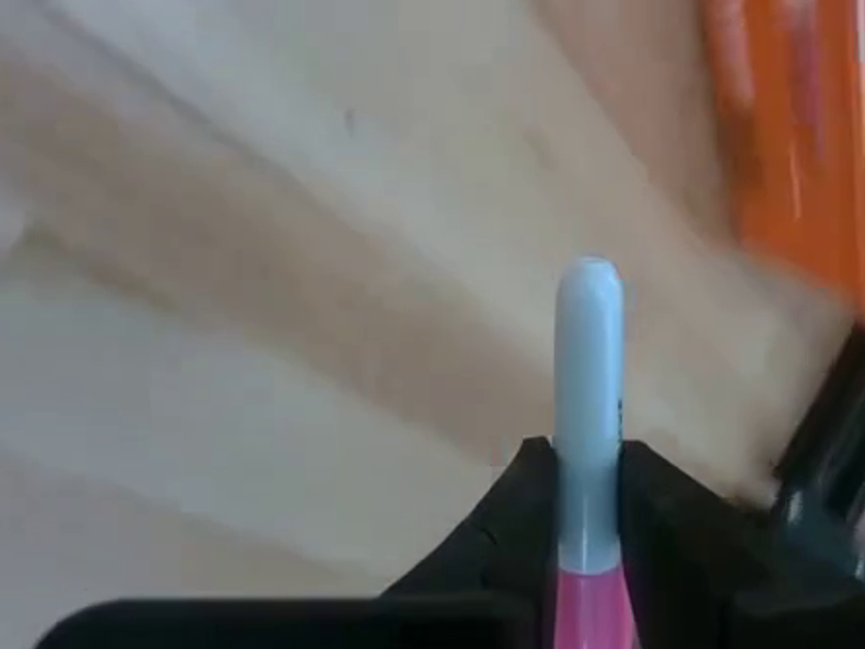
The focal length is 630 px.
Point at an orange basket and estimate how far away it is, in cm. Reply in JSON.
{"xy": [809, 61], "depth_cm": 17.3}
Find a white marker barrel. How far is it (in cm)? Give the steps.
Location: (589, 292)
Edge pixels: (588, 259), (588, 574)
Apparent size = 574 − 259 = 315 px
True size ≈ 4.9 cm
Distance = focal length × true size ÷ apparent size = 630 × 4.9 ÷ 315 = 9.8 cm
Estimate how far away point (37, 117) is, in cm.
11.7
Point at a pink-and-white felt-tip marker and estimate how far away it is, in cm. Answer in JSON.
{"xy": [593, 624], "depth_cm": 10.1}
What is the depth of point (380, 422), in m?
0.176
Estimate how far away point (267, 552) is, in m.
0.166
